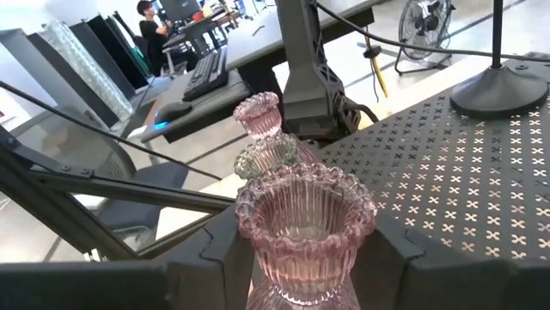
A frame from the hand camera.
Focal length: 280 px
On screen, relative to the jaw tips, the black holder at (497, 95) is higher.
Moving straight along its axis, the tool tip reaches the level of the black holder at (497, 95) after 0.14 meters.
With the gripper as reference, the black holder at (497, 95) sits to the right.
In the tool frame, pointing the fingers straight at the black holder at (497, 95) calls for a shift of 0.18 meters to the right and 0.02 meters up.
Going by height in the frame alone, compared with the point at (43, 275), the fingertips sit higher.
